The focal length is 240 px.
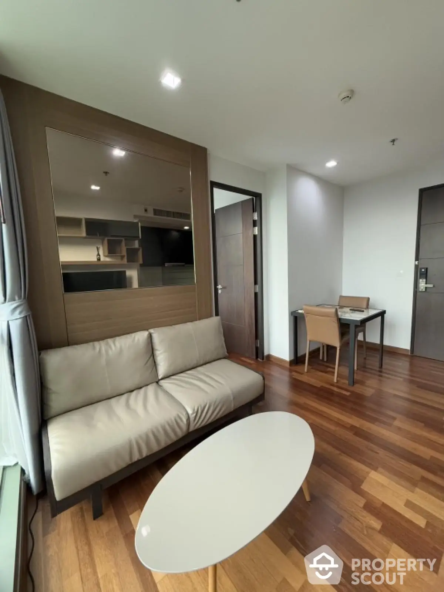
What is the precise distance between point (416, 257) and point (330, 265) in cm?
109

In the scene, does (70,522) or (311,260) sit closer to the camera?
(70,522)

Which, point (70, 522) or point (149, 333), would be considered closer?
point (70, 522)

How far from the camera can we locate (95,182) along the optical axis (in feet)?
6.34

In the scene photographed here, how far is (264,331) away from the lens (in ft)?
11.1

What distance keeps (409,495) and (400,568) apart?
1.47ft

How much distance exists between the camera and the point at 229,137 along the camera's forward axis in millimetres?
2346

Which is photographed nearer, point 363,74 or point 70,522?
point 70,522

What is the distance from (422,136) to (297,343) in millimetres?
2619

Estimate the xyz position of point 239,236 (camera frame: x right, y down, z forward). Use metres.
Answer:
(0.25, -0.84, 3.41)

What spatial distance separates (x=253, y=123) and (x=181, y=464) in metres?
2.57

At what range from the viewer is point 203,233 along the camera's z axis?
259 cm

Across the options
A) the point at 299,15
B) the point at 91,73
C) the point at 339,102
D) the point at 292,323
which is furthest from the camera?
the point at 292,323

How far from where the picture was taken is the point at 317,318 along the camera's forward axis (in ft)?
9.27

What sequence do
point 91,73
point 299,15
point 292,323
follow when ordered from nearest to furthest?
point 299,15
point 91,73
point 292,323

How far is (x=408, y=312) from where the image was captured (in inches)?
137

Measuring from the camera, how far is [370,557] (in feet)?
3.67

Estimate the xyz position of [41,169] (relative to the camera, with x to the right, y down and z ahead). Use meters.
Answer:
(-1.26, -0.88, 1.69)

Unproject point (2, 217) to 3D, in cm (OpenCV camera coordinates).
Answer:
(-124, -44, 136)

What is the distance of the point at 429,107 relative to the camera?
1.96m

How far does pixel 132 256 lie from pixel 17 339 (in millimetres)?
1020

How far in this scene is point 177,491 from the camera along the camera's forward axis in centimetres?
104

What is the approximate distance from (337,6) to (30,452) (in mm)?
2889
